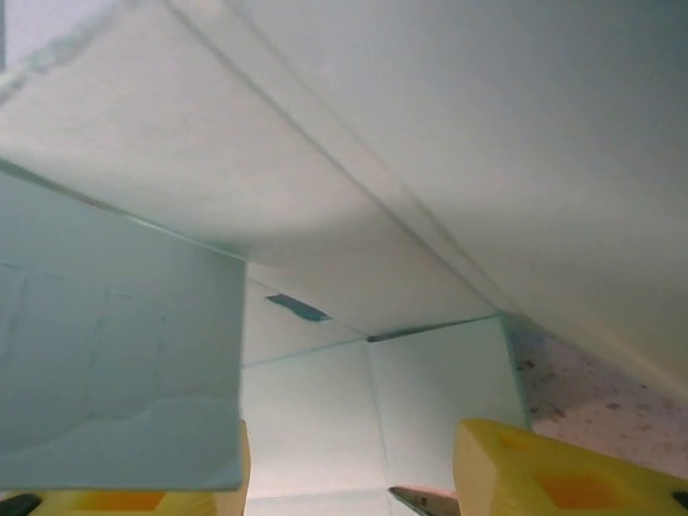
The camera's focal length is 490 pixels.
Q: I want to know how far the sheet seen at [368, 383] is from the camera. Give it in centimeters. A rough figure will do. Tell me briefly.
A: Looking through the camera, the sheet seen at [368, 383] is about 13 cm away.
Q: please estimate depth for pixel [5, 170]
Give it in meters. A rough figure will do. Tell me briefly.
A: The camera is separated from pixel [5, 170] by 0.06 m.
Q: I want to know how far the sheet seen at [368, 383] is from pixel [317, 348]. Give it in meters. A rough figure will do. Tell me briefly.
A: Measured in 3D, the distance from the sheet seen at [368, 383] to pixel [317, 348] is 0.02 m.
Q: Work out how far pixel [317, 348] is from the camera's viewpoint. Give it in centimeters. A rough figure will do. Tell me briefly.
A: Pixel [317, 348] sits 14 cm from the camera.
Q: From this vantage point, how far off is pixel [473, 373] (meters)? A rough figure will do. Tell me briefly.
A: From where the picture was taken, pixel [473, 373] is about 0.11 m away.
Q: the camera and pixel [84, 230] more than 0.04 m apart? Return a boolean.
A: True
